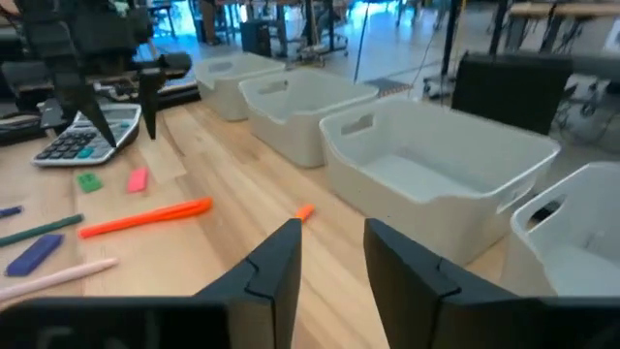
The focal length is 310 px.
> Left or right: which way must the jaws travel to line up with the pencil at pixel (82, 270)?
Left
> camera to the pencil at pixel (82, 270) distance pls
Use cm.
28.1 centimetres
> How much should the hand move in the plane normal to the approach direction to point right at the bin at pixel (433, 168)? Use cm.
14.6 centimetres to the right / 7.1 centimetres down
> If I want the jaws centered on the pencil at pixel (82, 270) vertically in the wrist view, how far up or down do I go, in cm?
12.2 centimetres down
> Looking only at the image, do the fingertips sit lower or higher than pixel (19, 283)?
Higher
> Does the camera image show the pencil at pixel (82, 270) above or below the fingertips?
Below
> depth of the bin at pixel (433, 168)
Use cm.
39.1 centimetres
